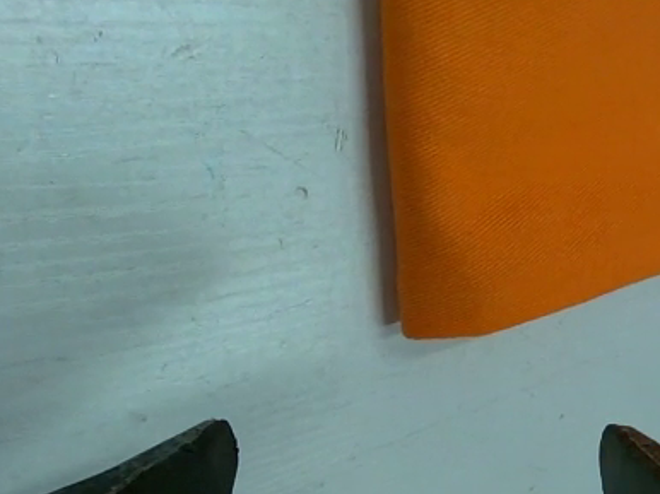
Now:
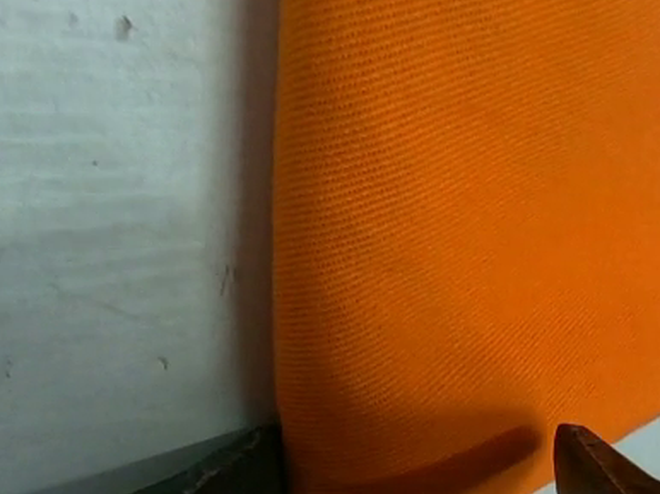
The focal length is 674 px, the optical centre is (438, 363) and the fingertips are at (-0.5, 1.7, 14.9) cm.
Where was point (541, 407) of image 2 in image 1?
[561, 244]
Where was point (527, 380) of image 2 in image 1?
[550, 223]
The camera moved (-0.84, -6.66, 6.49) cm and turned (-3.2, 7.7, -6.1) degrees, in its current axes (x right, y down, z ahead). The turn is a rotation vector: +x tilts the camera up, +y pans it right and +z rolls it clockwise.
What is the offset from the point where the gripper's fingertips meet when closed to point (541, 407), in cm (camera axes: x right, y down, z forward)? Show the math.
Match in image 1: (561, 244)
Lens distortion: small
With the camera's turn undone = (561, 244) rotated by (3.2, -7.7, 6.1) degrees = (484, 216)
Disparity in y = 216 - 407 = -191 px
Pixels from centre = 216 - 363 = -147 px
Depth = (focal length · move down - pixels from centre · move ahead) / disparity = (674 · (-6.66) - (-147) · 6.49) / (-191) = (-4488.84 - (-954.03)) / (-191) = -3534.81 / (-191) = 18.5 cm
Right of the camera = (x - centre x) · depth / focal length = (541 - 438) · 18.5 / 674 = 2.8 cm
Down from the camera = (y - centre y) · depth / focal length = (407 - 363) · 18.5 / 674 = 1.2 cm
From the fingertips = (right, down, depth) - fingertips = (2.8, 1.2, 18.5) - (-0.5, 1.7, 14.9) = (3.3, -0.5, 3.6) cm
Would closing now pinch that exact spot? no
